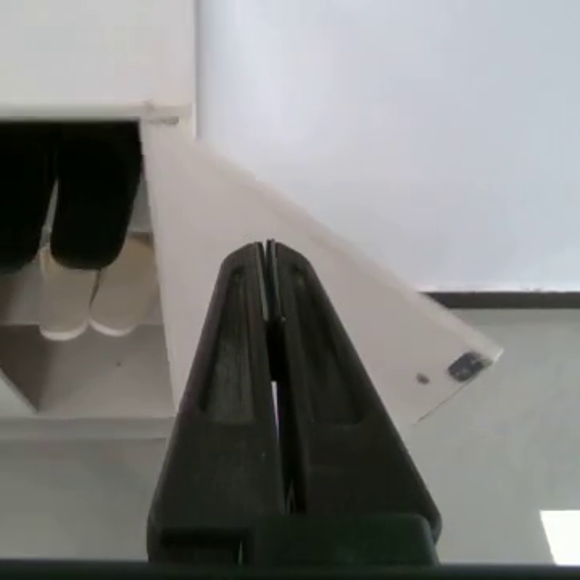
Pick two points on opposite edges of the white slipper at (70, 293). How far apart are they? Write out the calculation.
True span ≈ 7.5 cm
Endpoints: (41, 293), (92, 293)
Span in the image = 92 - 41 = 51 px
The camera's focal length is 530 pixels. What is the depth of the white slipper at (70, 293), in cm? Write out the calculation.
Distance from the camera = focal length * true span / span in the image = 530 * 7.5 / 51 = 77.9 cm
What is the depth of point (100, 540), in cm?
100.9
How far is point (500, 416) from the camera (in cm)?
112.4
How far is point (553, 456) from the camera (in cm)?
109.2
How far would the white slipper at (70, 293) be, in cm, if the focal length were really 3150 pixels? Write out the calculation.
Distance from the camera = focal length * true span / span in the image = 3150 * 7.5 / 51 = 463.2 cm
